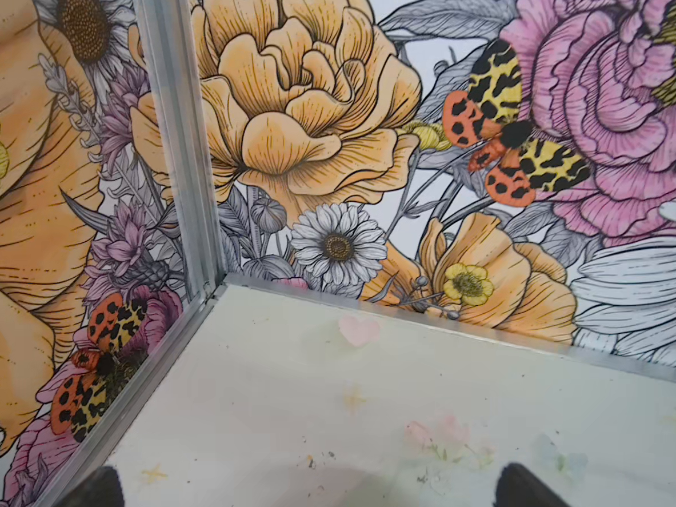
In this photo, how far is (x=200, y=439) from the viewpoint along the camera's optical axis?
34.9cm

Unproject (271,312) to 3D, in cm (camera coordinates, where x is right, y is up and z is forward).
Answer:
(-8.9, -7.2, 49.1)

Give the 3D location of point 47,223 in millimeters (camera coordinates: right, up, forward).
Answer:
(-247, 23, 311)

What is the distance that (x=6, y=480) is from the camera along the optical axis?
30.3 centimetres

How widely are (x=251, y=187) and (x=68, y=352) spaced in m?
0.27

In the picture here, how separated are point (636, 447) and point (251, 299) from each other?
434 millimetres

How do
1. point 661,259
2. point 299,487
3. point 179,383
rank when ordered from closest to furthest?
point 299,487, point 179,383, point 661,259

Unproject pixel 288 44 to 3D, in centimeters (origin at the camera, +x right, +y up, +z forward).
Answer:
(-5.3, 20.0, 40.5)

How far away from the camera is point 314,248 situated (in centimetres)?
52.7

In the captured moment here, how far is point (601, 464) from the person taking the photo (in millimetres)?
362

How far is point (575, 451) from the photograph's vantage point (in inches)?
14.54

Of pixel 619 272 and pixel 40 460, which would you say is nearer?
pixel 40 460

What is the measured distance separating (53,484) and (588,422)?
53.1cm

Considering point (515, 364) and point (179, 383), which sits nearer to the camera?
point (179, 383)

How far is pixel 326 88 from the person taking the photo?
16.41 inches

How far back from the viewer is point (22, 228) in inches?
11.43

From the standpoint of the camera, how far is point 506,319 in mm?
509

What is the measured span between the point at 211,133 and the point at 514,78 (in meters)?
0.33

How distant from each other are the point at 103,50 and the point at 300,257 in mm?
309

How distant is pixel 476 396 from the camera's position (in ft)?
1.35

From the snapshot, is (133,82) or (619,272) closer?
(133,82)

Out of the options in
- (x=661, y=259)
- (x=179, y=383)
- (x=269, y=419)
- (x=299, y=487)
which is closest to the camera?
(x=299, y=487)

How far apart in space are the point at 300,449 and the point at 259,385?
8.2 centimetres
